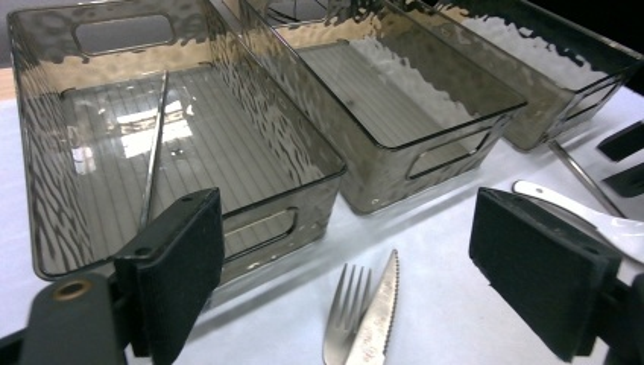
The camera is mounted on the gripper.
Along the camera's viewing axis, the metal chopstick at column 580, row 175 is 33 cm out.
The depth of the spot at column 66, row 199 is 21 cm.
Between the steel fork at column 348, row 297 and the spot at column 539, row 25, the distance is 43 cm.
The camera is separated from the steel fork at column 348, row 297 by 22 cm.
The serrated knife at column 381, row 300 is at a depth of 21 cm.
